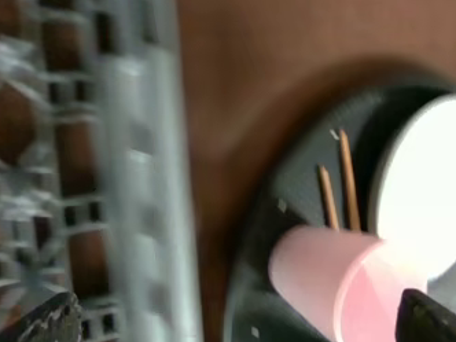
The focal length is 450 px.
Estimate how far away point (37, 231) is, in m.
0.239
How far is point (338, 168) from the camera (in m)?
0.352
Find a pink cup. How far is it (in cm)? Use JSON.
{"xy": [342, 274], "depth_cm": 25.3}
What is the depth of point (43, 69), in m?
0.239
